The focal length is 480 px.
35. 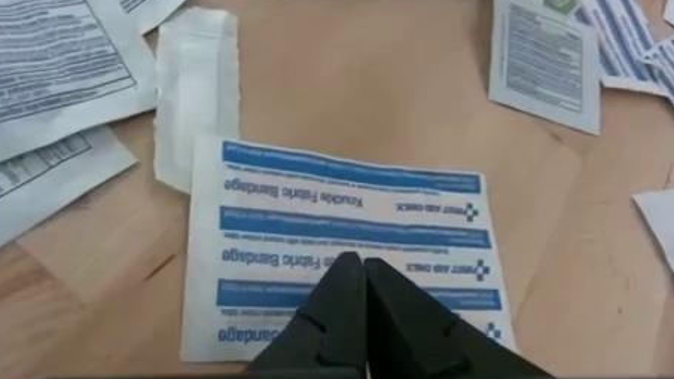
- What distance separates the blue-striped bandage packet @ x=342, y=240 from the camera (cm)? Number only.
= 13
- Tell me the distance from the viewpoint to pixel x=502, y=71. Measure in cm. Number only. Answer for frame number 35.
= 18
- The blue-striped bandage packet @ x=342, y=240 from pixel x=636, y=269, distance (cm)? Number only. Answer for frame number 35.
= 10
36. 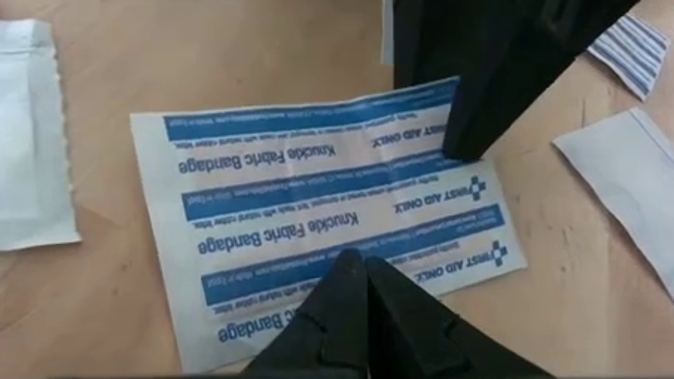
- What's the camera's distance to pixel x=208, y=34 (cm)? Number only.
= 13
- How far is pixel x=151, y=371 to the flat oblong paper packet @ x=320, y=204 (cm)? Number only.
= 5
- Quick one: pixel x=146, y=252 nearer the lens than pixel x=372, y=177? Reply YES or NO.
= YES
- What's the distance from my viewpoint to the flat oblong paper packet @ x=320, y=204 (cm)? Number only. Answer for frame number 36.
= 12
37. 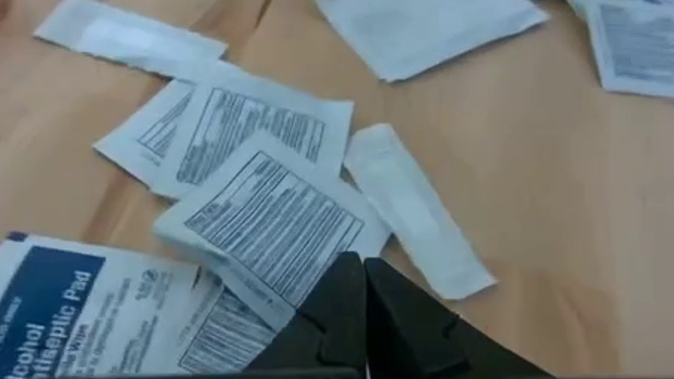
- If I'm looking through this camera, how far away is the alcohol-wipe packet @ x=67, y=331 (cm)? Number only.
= 11
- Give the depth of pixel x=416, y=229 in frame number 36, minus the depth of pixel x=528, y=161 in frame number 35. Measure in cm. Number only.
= -4
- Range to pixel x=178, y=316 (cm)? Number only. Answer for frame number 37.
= 11
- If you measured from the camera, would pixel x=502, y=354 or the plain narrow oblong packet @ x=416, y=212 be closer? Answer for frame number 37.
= pixel x=502, y=354
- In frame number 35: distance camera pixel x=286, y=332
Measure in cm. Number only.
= 7
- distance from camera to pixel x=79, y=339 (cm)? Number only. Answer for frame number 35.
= 9
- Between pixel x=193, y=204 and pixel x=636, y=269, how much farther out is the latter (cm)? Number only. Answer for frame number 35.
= 5
